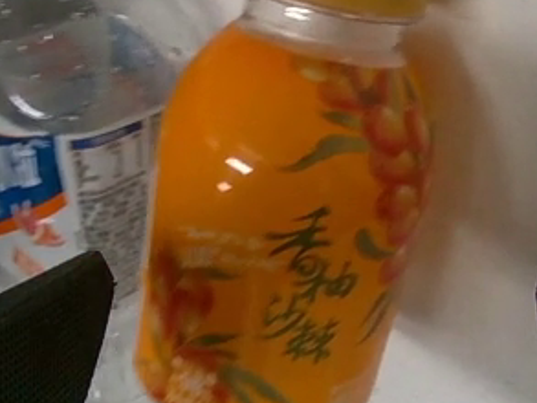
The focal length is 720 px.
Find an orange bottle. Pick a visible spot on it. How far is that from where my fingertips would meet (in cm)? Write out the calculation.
Where the fingertips would meet: at (321, 268), depth ≈ 14.9 cm
Orange bottle: at (297, 141), depth ≈ 13.7 cm
Ahead = object depth - fingertip depth = 13.7 - 14.9 = -1.2 cm
Right of the fingertips ≈ -0.4 cm
Down from the fingertips ≈ -2.5 cm
Distance = √(ahead² + right² + down²) = √((-1.2)² + (-0.4)² + (-2.5)²) = 2.8 cm
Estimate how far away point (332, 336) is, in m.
0.153
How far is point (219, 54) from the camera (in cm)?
14.6
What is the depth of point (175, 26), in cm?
20.9
